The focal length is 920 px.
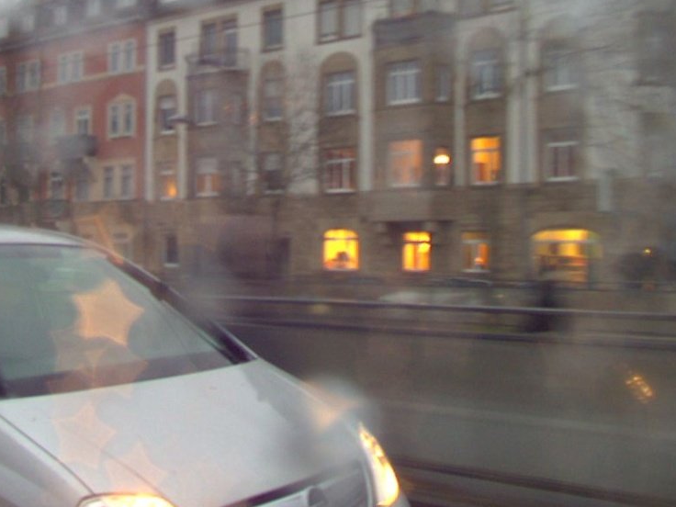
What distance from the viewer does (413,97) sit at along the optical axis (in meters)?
40.3

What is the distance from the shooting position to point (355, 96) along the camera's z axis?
42.6 m

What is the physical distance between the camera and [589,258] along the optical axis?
4413cm

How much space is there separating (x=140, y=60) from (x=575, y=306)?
38.1m

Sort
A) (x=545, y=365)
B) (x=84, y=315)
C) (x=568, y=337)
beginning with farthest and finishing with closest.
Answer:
(x=568, y=337) → (x=545, y=365) → (x=84, y=315)

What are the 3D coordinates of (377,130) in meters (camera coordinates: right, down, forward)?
(1.62, -5.18, 40.74)

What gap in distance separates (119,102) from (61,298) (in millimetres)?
48130

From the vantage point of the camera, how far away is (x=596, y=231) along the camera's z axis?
3717 cm

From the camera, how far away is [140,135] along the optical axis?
49360 mm

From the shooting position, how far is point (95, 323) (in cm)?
417

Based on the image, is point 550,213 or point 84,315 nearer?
point 84,315

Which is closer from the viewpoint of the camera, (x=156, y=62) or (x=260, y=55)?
(x=260, y=55)

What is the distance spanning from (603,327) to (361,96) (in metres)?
26.8

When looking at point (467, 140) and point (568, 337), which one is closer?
point (568, 337)

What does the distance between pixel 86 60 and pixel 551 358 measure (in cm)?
4321

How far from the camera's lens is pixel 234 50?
166 feet

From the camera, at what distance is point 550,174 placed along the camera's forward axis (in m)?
38.4

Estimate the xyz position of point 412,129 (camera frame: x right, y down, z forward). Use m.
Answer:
(3.03, -5.09, 39.92)

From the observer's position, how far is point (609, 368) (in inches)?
542

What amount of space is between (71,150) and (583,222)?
28389 mm

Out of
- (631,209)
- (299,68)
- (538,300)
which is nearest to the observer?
(538,300)

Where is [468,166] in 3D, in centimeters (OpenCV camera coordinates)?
(525, -352, 3981)

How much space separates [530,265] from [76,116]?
27836 mm
